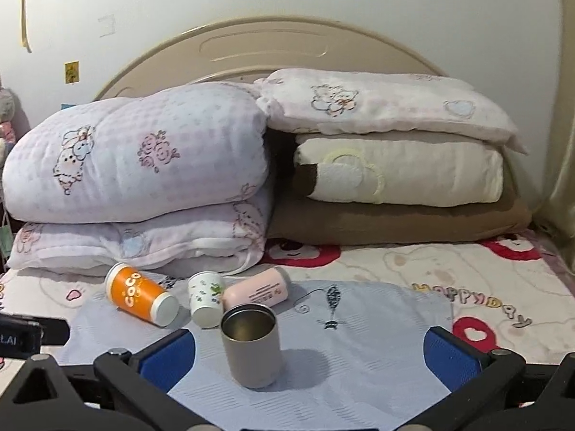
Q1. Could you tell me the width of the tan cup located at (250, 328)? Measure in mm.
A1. roughly 73 mm

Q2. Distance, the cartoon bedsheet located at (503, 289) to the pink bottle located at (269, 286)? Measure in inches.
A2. 19.4 in or so.

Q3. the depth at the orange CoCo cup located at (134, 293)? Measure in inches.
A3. 22.2 in or so.

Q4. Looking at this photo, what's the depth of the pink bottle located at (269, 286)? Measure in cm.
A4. 59.9 cm or so.

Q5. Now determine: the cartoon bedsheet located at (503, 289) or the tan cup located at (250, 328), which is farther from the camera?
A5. The cartoon bedsheet lies farther out.

